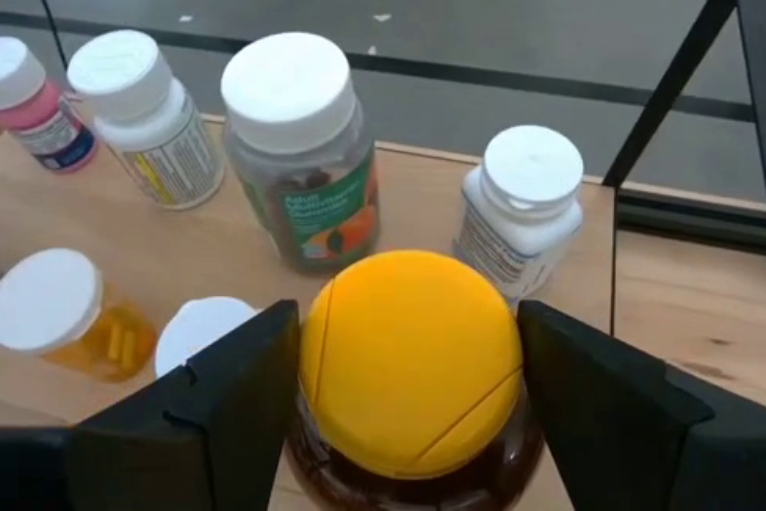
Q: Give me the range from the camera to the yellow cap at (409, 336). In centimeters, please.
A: 9.6 cm
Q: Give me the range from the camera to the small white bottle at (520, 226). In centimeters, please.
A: 20.9 cm
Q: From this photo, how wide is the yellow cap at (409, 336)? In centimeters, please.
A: 4.1 cm
